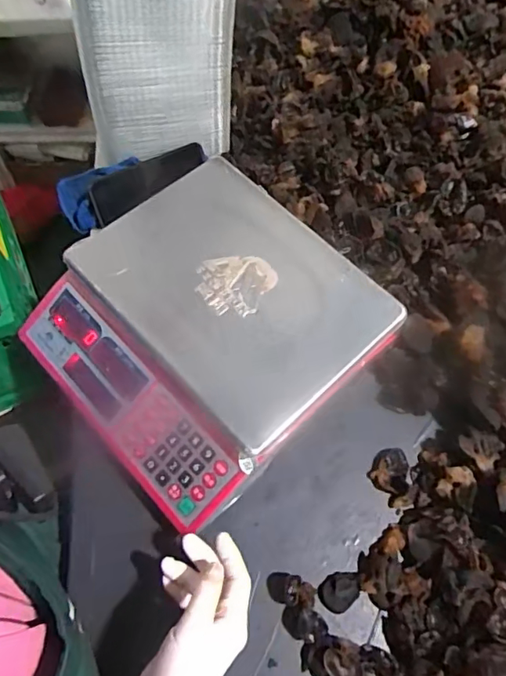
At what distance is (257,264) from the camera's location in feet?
1.772

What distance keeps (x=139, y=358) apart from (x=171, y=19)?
0.361 meters

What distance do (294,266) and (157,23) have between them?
297 millimetres

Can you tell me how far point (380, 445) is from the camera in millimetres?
571

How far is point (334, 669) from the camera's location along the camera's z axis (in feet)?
1.504

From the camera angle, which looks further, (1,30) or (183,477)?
(1,30)

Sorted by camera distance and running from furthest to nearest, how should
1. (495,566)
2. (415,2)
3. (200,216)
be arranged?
(415,2) > (200,216) > (495,566)

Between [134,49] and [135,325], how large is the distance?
12.09 inches

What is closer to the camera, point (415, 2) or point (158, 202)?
point (158, 202)

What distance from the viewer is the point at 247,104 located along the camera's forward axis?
2.373ft

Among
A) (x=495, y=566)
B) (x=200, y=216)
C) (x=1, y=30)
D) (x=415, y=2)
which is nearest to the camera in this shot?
(x=495, y=566)

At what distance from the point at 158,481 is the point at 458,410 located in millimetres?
334

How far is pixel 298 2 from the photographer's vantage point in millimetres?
745

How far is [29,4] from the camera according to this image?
3.358ft

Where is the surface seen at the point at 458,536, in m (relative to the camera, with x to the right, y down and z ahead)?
(0.200, 0.193, 0.497)

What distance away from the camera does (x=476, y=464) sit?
0.524 metres

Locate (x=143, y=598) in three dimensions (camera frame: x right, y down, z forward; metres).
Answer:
(-0.105, 0.250, 0.491)

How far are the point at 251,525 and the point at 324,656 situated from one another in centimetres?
13.2

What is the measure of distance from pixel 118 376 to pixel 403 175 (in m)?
0.452

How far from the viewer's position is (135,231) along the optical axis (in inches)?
21.79

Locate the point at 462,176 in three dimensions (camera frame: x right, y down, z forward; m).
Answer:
(0.264, -0.203, 0.644)

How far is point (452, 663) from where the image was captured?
0.451 meters

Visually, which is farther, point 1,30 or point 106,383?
point 1,30
